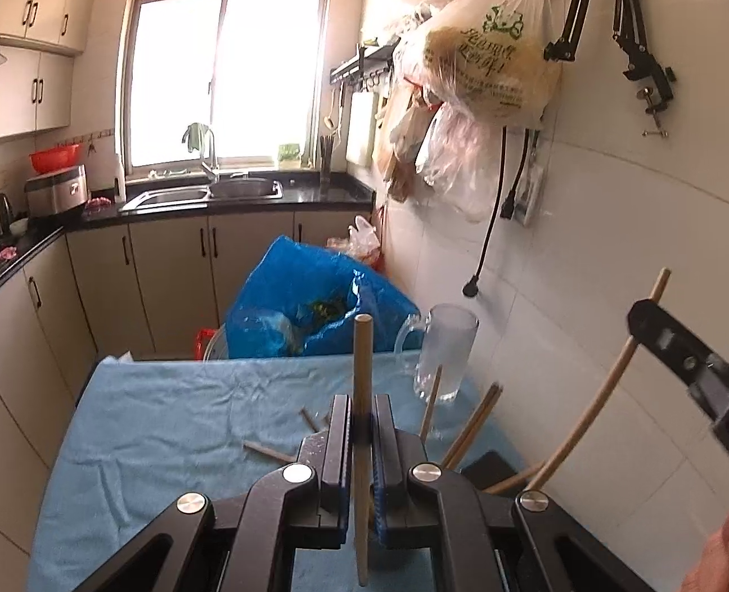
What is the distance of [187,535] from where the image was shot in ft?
0.172

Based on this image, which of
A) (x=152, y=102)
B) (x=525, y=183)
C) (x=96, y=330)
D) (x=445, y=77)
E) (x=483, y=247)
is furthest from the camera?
(x=152, y=102)

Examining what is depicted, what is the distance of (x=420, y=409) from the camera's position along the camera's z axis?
1.783 feet

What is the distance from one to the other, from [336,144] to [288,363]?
1.481 m

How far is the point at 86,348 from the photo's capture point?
130.7cm

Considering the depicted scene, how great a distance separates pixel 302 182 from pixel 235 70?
800mm

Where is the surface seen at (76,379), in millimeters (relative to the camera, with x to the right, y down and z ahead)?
(-1350, 369, 1166)

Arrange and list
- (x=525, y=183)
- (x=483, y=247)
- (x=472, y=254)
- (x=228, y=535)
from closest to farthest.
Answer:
(x=228, y=535), (x=525, y=183), (x=483, y=247), (x=472, y=254)

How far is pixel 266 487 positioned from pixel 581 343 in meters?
0.554

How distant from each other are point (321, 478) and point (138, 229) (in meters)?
1.531

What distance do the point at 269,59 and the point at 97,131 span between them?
3.482 ft

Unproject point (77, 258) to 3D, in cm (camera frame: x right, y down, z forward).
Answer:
(-130.9, -19.6, 117.3)

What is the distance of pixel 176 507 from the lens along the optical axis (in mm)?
60

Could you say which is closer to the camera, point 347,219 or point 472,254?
point 472,254

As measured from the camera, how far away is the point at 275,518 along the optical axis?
0.201ft

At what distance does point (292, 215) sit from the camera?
1.416m

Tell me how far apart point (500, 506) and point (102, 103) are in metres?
2.237

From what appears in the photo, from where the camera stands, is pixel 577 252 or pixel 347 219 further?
pixel 347 219

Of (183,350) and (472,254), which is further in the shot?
(183,350)

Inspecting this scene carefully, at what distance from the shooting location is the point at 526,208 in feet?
1.905

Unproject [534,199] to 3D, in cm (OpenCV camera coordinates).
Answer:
(30.9, -17.9, 56.0)

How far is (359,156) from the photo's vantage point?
1.537 m

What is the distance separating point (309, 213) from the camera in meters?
1.431
